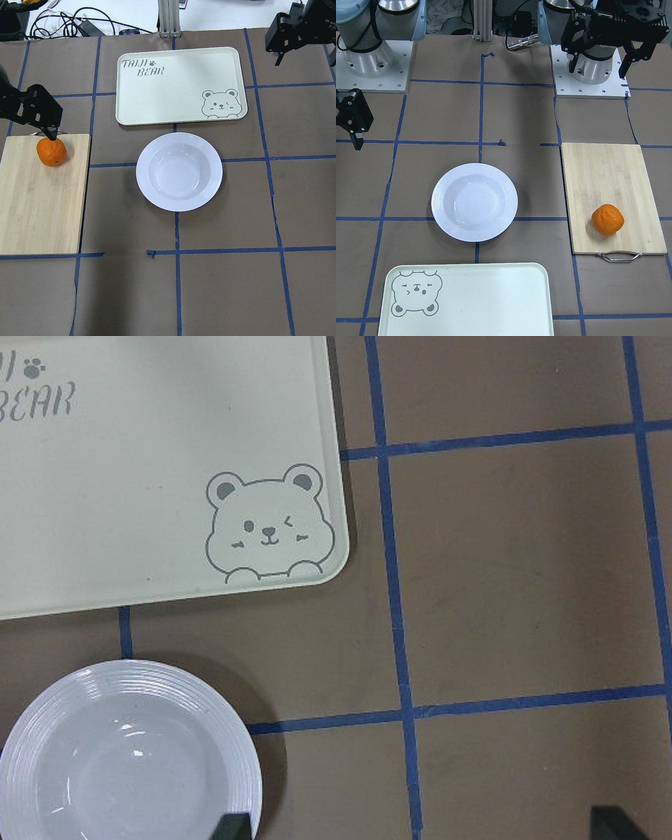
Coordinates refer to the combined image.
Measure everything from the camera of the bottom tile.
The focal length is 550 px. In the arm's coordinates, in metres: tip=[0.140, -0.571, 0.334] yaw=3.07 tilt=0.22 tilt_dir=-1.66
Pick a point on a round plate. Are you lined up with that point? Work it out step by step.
Round plate: pixel (118, 775)
Spot straight below the gripper: (391, 726)
Error right in the image ~ -0.241 m
Error up in the image ~ -0.038 m
Image right, in the arm's axes = (cos(yaw), sin(yaw)) = (cos(3.07), sin(3.07)) = (-0.997, 0.072)
Image up, in the arm's axes = (-sin(yaw), cos(yaw)) = (-0.072, -0.997)
Move = error right * image right + error up * image up = -0.241 * (-0.997, 0.072) + (-0.038) * (-0.072, -0.997) = (0.243, 0.021) m
Goal = tip + move = (0.140, -0.571) + (0.243, 0.021) = (0.383, -0.550) m
Length of the move = sqrt(0.243**2 + 0.021**2) = 0.244 m
Lined up (within 0.02 m)? 0.244 >= 0.02, so no
